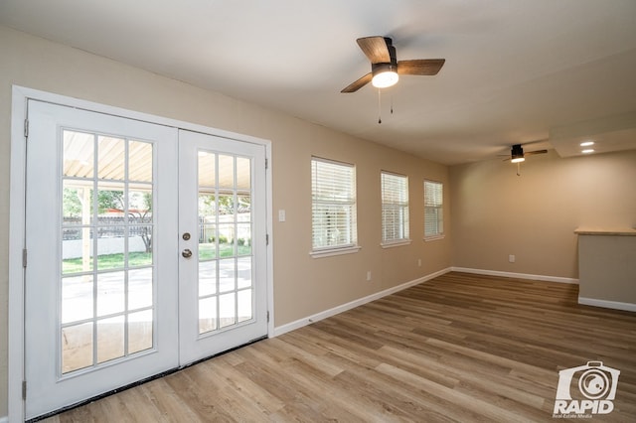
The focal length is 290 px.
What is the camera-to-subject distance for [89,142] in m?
2.16

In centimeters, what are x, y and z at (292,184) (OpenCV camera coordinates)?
(-30, -33, 350)

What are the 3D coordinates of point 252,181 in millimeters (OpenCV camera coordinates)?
(-688, -320, 3100)

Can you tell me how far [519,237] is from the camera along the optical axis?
603cm

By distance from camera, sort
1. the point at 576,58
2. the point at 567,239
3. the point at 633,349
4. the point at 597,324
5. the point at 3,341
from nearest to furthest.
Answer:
1. the point at 3,341
2. the point at 576,58
3. the point at 633,349
4. the point at 597,324
5. the point at 567,239

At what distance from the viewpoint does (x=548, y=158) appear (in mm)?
5645

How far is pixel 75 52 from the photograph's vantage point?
6.86 feet

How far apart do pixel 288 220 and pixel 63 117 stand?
2.14 m

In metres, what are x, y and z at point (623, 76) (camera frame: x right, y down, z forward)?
(2.73, -1.20, 2.62)

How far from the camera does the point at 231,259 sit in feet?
9.57

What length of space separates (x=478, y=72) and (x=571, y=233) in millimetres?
4676

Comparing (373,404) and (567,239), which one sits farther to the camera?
(567,239)

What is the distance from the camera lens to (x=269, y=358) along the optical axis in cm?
270

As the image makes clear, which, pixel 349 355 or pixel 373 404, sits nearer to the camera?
pixel 373 404

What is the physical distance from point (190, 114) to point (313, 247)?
2042mm

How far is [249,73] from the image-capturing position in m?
2.51

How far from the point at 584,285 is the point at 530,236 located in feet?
6.12

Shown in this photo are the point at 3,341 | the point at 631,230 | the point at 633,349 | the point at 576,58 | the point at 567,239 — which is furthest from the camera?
the point at 567,239

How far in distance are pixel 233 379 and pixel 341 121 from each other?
9.93 ft

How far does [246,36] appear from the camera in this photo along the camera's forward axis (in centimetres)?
201

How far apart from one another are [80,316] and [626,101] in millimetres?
5495

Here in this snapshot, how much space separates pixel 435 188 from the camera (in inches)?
260

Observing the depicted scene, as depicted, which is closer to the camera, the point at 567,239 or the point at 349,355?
the point at 349,355
